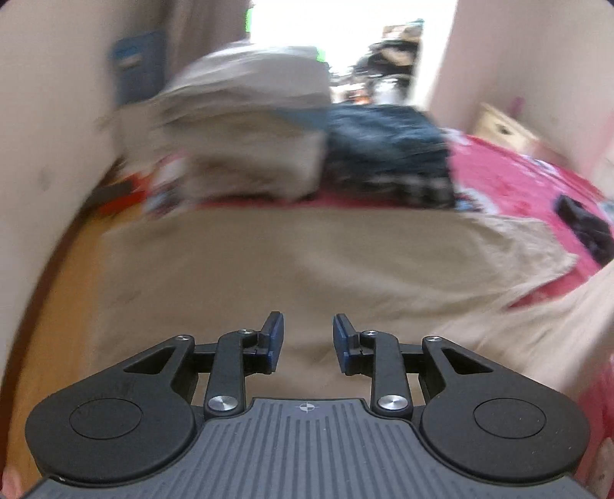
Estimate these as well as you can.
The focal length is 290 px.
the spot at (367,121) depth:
48.4 centimeters.
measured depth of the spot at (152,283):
28.7 centimeters.
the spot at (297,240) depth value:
36.0 centimeters.
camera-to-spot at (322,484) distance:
3.9 centimeters.
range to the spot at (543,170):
86.4 centimeters.
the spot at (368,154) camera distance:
42.7 centimeters.
